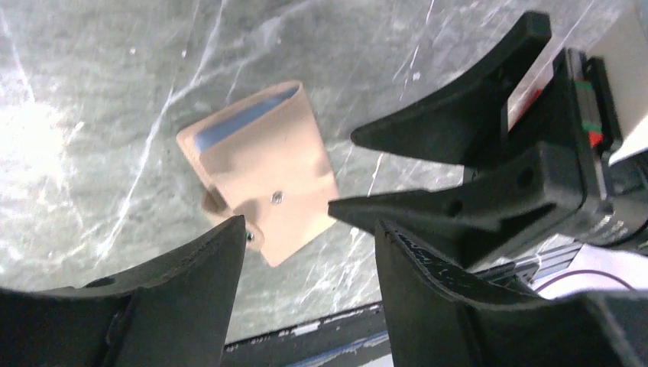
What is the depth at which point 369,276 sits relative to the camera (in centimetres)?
35.7

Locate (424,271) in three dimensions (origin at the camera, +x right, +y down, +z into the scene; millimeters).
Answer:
(27, 22, 86)

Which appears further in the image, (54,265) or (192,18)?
(54,265)

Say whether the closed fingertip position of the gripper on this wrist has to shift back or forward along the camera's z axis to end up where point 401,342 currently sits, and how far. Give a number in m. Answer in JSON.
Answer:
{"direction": "back", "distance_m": 0.052}

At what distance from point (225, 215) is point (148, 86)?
0.091m

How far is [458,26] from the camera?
0.805 feet

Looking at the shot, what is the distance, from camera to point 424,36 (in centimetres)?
23.5

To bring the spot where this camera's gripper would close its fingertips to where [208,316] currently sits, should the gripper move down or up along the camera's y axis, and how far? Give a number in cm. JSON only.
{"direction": "down", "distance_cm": 2.3}

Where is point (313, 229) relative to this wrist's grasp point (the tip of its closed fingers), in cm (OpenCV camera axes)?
(-0.1, 1.5, 9.1)

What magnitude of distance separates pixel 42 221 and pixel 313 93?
169mm

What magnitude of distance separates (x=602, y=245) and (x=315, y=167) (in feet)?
0.519

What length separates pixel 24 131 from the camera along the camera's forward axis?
5.98 inches

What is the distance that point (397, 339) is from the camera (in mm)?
102

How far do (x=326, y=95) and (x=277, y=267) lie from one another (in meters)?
0.150

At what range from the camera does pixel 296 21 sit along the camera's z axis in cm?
18.7

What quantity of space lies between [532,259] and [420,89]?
49.7 centimetres

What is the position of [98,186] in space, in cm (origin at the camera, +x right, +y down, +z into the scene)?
(-12.3, 0.0, 17.9)

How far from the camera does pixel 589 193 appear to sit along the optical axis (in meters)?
0.102

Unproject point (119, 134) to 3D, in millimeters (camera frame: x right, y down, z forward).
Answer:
(-107, -27, 172)

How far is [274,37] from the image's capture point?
0.609 ft

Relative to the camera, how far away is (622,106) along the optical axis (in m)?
0.118

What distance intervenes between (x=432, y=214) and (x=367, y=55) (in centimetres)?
12.5

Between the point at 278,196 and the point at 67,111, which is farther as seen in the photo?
the point at 278,196

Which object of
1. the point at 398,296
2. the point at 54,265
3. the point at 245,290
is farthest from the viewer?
the point at 245,290

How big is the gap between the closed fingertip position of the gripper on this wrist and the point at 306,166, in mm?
72

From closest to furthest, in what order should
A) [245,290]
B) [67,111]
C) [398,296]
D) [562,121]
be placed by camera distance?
1. [398,296]
2. [562,121]
3. [67,111]
4. [245,290]

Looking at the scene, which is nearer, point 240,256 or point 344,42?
point 240,256
